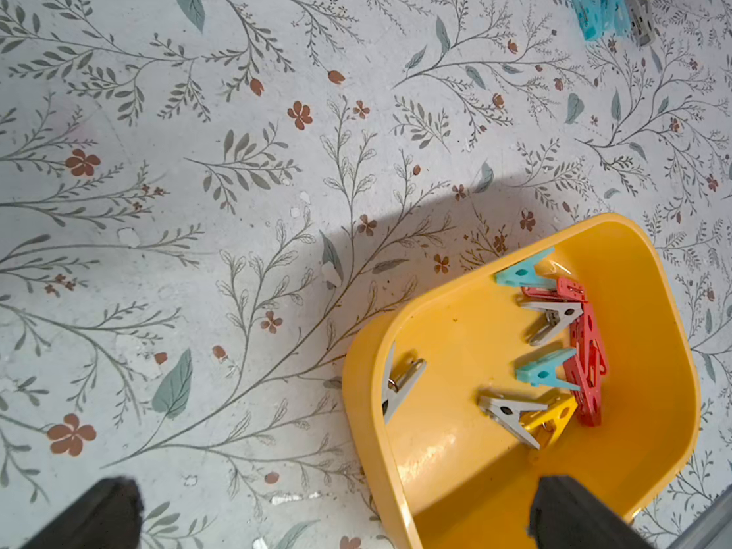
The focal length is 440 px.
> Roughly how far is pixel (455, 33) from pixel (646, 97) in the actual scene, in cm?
About 22.9 centimeters apart.
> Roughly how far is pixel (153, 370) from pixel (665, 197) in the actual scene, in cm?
About 46.6 centimeters apart.
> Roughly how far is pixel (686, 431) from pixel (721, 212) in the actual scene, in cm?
About 26.9 centimeters apart.
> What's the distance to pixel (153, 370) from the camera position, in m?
Approximately 0.232 meters.
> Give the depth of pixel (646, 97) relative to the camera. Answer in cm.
Roughly 43.7 centimeters.
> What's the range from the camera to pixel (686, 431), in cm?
The depth is 32.0 centimeters.
